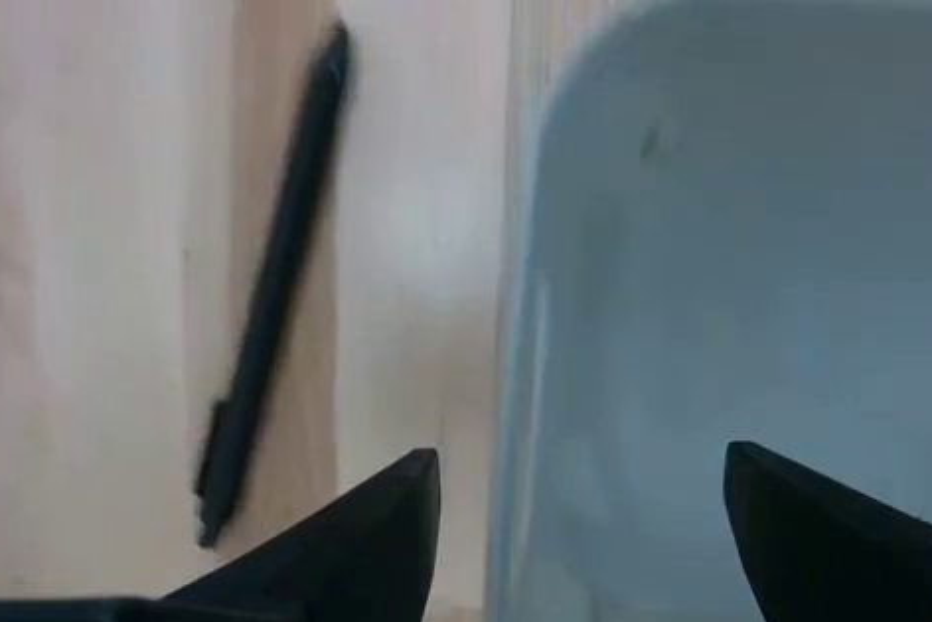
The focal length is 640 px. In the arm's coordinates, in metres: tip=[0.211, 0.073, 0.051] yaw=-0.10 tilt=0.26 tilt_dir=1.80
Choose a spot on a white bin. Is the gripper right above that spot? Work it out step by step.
White bin: at (832, 279)
Spot straight below the gripper: (579, 407)
Error right in the image ≈ 0.064 m
Error up in the image ≈ 0.034 m
Image right, in the arm's axes = (cos(yaw), sin(yaw)) = (cos(-0.10), sin(-0.10)) = (0.995, -0.100)
Image up, in the arm's axes = (-sin(yaw), cos(yaw)) = (0.100, 0.995)
Move = error right × image right + error up × image up = 0.064 × (0.995, -0.100) + 0.034 × (0.100, 0.995) = (0.067, 0.027) m
Target = tip + move = (0.211, 0.073) + (0.067, 0.027) = (0.278, 0.100) m
Distance to move = √(0.067² + 0.027²) = 0.072 m
Lined up (within 0.02 m)? 0.072 ≥ 0.02, so no
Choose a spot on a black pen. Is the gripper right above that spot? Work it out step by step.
Black pen: at (239, 411)
Spot straight below the gripper: (579, 407)
Error right in the image ≈ -0.094 m
Error up in the image ≈ -0.001 m
Image right, in the arm's axes = (cos(yaw), sin(yaw)) = (cos(-0.10), sin(-0.10)) = (0.995, -0.100)
Image up, in the arm's axes = (-sin(yaw), cos(yaw)) = (0.100, 0.995)
Move = error right × image right + error up × image up = -0.094 × (0.995, -0.100) + (-0.001) × (0.100, 0.995) = (-0.094, 0.008) m
Target = tip + move = (0.211, 0.073) + (-0.094, 0.008) = (0.117, 0.081) m
Distance to move = √((-0.094)² + 0.008²) = 0.094 m
Lined up (within 0.02 m)? 0.094 ≥ 0.02, so no
